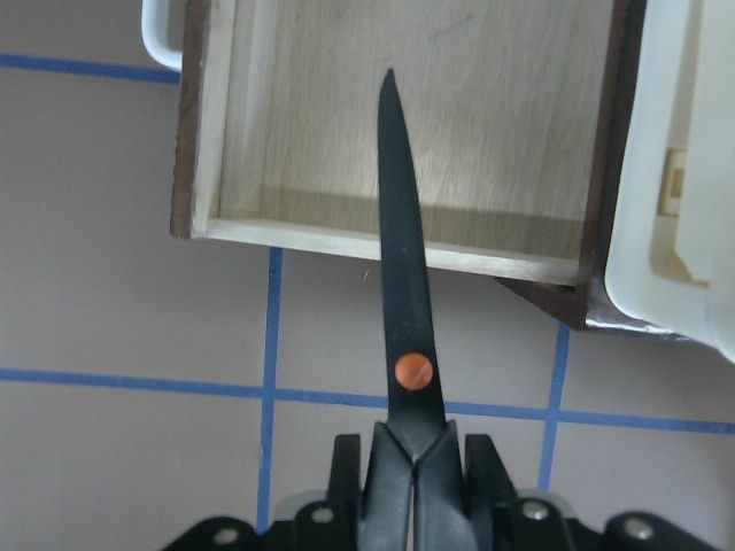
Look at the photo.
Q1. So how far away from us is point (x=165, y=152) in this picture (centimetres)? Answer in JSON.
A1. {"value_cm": 40.9}

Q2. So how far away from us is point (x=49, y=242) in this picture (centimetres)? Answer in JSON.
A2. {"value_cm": 41.8}

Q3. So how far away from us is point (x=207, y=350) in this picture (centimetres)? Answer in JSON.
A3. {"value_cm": 43.5}

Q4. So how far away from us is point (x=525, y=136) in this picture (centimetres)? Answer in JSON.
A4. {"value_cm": 28.9}

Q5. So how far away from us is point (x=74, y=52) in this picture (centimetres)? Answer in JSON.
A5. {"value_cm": 39.6}

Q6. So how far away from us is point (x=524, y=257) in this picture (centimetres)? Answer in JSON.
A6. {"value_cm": 25.5}

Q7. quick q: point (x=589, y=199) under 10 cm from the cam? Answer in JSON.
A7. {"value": false}

